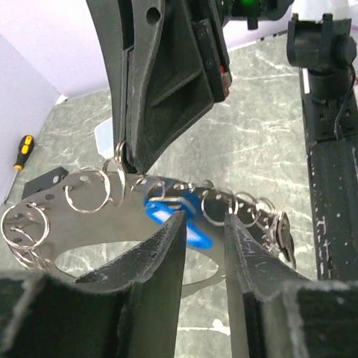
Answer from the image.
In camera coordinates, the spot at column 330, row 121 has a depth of 18.8 inches.
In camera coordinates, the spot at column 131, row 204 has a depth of 6.8 inches.
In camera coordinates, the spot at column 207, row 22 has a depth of 7.5 inches.
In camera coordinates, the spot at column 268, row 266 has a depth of 3.3 inches.
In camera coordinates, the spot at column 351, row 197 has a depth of 16.0 inches.
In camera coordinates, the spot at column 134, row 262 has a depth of 3.5 inches.
